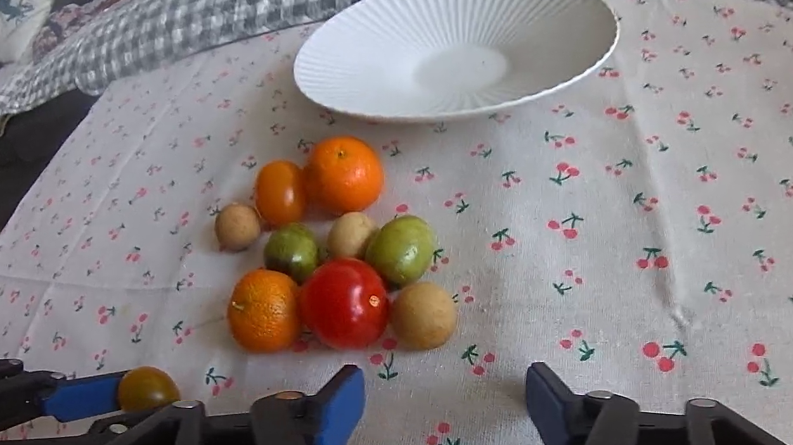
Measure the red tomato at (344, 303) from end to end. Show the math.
Actual span: about 3.6 cm
Opposite edges: (342, 259), (346, 348)
Span in pixels = sqrt((346 - 342)^2 + (348 - 259)^2) = 89 px
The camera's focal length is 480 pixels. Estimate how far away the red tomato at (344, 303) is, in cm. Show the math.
Depth = focal length * actual span / span in pixels = 480 * 3.6 / 89 = 19.4 cm
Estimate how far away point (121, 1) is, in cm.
68.3
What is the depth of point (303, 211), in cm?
24.8
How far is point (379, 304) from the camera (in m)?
0.187
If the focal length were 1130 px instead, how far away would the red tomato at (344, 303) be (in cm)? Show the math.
Depth = focal length * actual span / span in pixels = 1130 * 3.6 / 89 = 45.7 cm
